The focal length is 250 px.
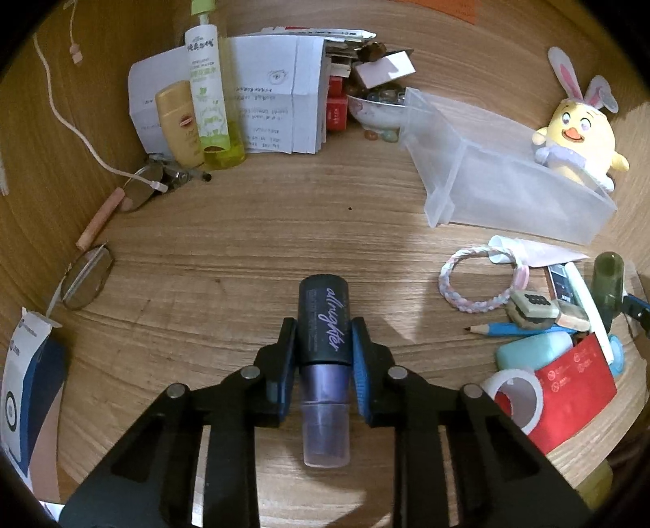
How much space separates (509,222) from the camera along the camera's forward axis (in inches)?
7.08

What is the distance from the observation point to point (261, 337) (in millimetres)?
129

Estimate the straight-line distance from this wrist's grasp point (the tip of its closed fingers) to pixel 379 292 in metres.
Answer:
0.041

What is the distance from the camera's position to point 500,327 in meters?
0.123

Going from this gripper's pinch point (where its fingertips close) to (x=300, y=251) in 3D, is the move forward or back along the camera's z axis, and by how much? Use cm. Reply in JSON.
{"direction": "forward", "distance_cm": 3.8}

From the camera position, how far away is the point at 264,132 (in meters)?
0.239

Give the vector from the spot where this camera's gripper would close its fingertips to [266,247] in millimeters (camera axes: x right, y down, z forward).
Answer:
(-41, -45, 40)

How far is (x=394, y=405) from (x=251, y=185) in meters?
0.212

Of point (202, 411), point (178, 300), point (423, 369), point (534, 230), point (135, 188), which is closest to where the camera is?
point (202, 411)

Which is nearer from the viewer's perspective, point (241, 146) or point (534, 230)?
point (534, 230)

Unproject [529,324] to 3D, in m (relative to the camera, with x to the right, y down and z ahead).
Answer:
(0.129, 0.039, 0.114)

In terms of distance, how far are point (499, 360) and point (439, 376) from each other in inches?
1.58

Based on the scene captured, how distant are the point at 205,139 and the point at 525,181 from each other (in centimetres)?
29.4

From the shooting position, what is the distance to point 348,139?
0.289m

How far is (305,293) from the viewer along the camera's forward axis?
0.117 m

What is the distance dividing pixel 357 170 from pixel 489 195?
13.0 centimetres

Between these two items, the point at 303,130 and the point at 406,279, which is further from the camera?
the point at 303,130

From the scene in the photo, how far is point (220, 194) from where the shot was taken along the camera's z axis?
211mm

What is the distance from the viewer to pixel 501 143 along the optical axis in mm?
253

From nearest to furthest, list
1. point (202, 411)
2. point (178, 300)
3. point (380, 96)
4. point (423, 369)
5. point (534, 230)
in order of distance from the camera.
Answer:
point (202, 411), point (423, 369), point (178, 300), point (534, 230), point (380, 96)

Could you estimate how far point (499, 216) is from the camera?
0.577 ft

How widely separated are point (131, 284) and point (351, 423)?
175mm

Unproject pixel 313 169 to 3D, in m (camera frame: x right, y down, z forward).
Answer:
(-0.012, -0.092, 0.237)

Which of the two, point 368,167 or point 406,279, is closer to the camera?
point 406,279

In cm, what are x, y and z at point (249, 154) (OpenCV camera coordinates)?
(-8.8, -12.6, 26.2)

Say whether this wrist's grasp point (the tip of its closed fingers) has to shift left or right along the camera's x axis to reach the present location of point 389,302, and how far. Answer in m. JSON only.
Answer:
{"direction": "right", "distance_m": 0.038}

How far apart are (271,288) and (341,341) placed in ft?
0.208
